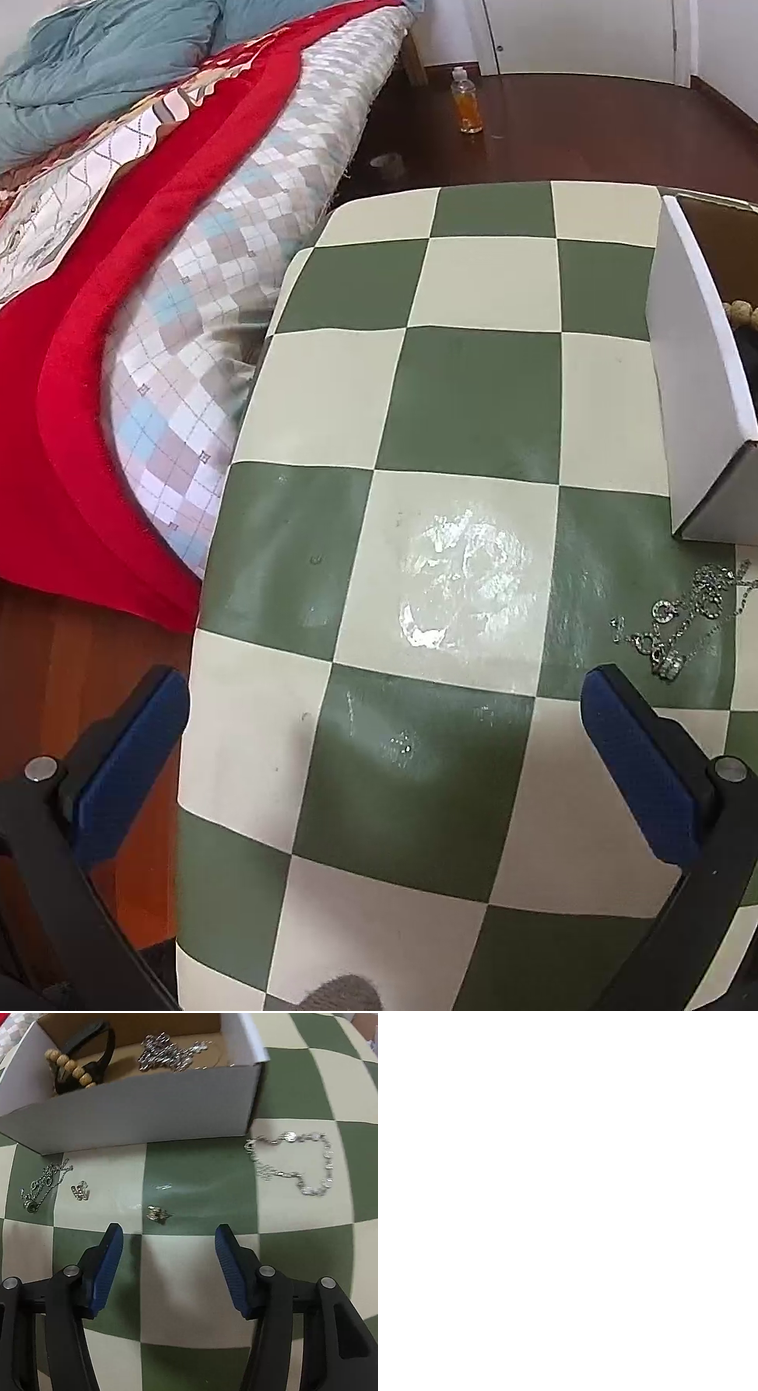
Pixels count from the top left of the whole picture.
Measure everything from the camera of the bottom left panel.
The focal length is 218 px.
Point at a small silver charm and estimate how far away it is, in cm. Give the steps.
Pixel: (158, 1213)
Edge pixels: (147, 1211), (168, 1218)
Size in pixels = √((168 - 147)² + (1218 - 1211)²) = 22 px
True size ≈ 1.4 cm
Depth = focal length · true size / size in pixels = 218 · 1.4 / 22 = 13.9 cm
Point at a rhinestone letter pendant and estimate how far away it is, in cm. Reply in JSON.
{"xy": [81, 1193], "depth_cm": 15.6}
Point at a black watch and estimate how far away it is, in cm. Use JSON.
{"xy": [96, 1050], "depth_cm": 19.4}
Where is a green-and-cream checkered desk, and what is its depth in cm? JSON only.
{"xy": [198, 1177], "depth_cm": 14.2}
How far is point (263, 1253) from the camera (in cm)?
12.0
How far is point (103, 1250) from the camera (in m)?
0.092
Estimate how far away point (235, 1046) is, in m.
0.125
